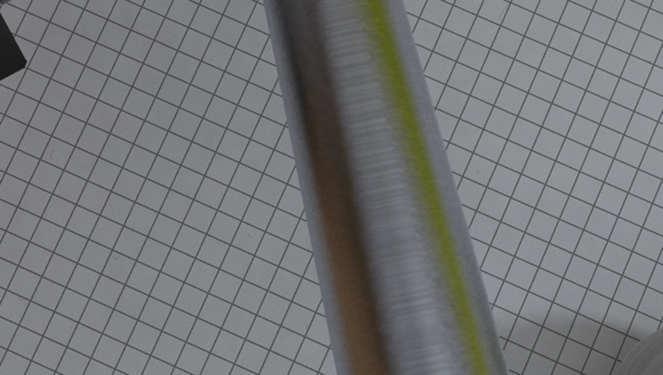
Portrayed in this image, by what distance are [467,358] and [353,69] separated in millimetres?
86

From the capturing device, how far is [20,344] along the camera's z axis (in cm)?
48.4

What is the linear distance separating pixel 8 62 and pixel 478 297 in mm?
181

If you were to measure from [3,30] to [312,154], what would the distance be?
0.399 feet

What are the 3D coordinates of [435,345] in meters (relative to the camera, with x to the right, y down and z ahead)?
(0.023, 0.036, 0.264)

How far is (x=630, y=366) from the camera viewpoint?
1.441 ft

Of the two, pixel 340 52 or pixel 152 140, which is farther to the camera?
pixel 152 140

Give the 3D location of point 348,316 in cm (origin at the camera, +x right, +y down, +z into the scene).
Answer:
(0.4, 3.0, 27.7)

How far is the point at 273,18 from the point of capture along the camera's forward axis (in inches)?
13.18

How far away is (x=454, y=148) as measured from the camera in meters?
0.493

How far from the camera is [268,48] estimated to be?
49.8 cm

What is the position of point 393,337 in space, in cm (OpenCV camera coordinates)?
(1.4, 3.4, 26.6)

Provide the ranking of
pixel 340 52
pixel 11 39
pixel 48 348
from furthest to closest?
pixel 48 348 → pixel 11 39 → pixel 340 52

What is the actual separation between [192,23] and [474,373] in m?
0.277

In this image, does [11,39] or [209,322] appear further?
[209,322]

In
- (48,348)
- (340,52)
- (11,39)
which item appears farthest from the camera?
(48,348)

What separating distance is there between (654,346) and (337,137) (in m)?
0.195

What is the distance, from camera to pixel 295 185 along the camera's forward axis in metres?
0.492

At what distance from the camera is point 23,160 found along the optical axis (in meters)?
0.493

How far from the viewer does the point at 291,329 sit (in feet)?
1.591

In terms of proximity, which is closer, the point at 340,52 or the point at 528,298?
the point at 340,52

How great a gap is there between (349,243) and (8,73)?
153 mm

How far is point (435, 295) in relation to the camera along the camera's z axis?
271 millimetres
